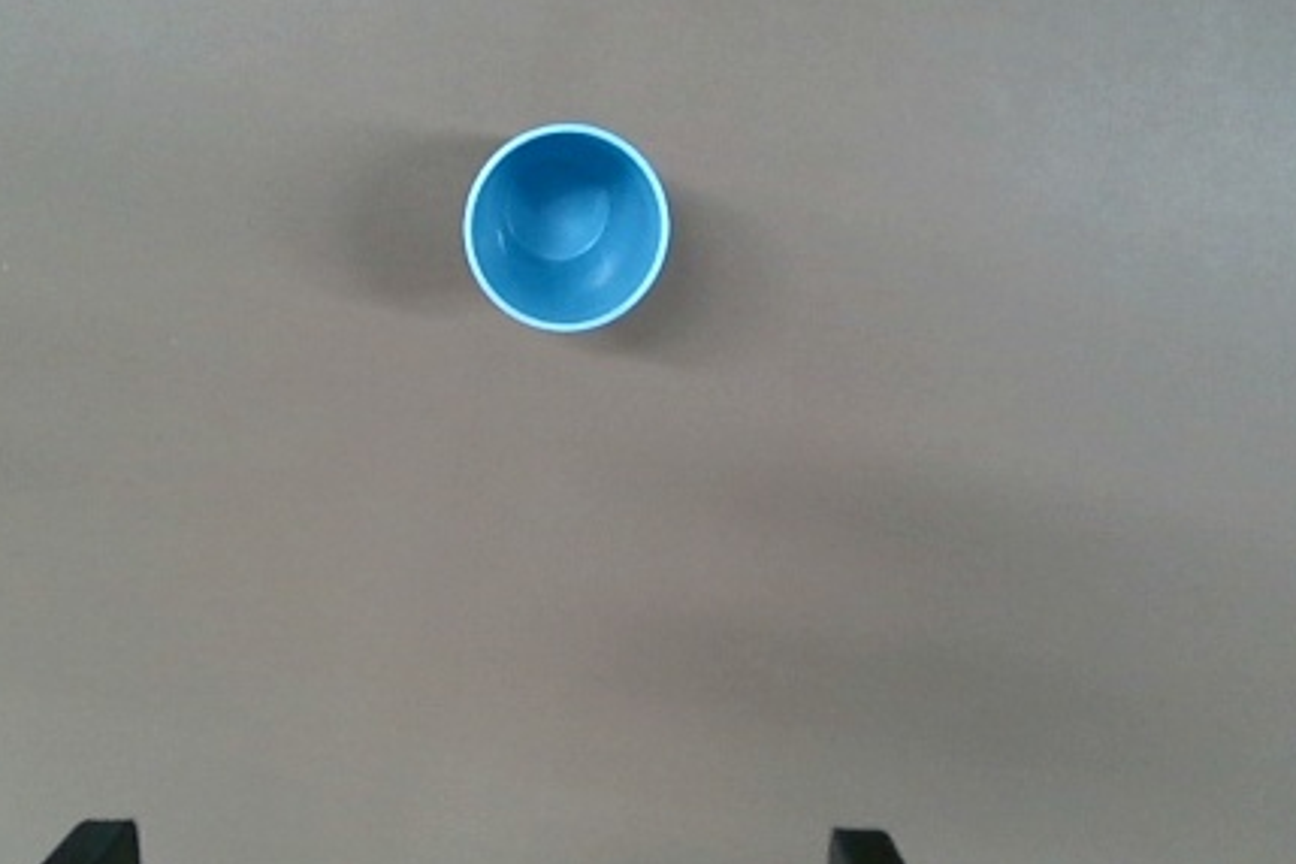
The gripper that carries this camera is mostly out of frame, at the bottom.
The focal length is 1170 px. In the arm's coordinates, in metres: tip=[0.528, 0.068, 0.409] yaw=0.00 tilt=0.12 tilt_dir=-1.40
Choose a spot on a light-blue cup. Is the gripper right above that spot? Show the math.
Light-blue cup: pixel (569, 219)
Spot straight below the gripper: (523, 359)
Gap right in the image ≈ 0.023 m
Gap up in the image ≈ 0.066 m
Image right, in the arm's axes = (cos(yaw), sin(yaw)) = (cos(0.00), sin(0.00)) = (1.000, 0.000)
Image up, in the arm's axes = (-sin(yaw), cos(yaw)) = (0.000, 1.000)
Move = gap right * image right + gap up * image up = 0.023 * (1.000, 0.000) + 0.066 * (0.000, 1.000) = (0.023, 0.066) m
Goal = tip + move = (0.528, 0.068) + (0.023, 0.066) = (0.551, 0.134) m
Length of the move = sqrt(0.023^2 + 0.066^2) = 0.070 m
Lined up (within 0.02 m)? 0.070 >= 0.02, so no
